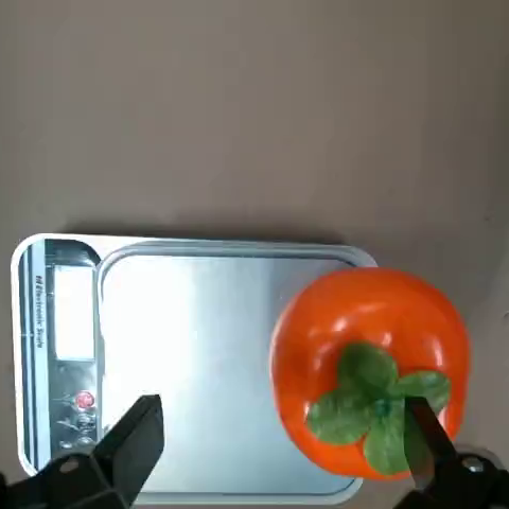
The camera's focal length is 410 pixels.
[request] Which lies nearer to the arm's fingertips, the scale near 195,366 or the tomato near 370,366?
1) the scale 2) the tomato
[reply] 2) the tomato
